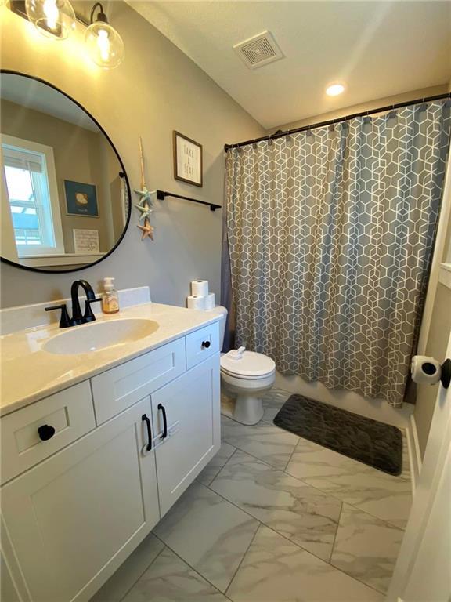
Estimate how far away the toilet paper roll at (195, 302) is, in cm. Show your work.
Endpoints: (186, 302), (204, 302)
True size ≈ 13.3 cm
Apparent size = 204 - 186 = 18 px
Focal length ≈ 240 px
Depth = focal length · true size / apparent size = 240 · 13.3 / 18 = 177.3 cm
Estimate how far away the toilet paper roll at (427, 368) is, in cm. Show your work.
Endpoints: (410, 370), (441, 370)
True size ≈ 7.1 cm
Apparent size = 441 - 410 = 31 px
Depth = focal length · true size / apparent size = 240 · 7.1 / 31 = 55.0 cm
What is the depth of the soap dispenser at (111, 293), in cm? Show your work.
Endpoints: (107, 277), (111, 314)
True size ≈ 18.5 cm
Apparent size = √((111 - 107)² + (314 - 277)²) = 37 px
Depth = focal length · true size / apparent size = 240 · 18.5 / 37 = 120.0 cm
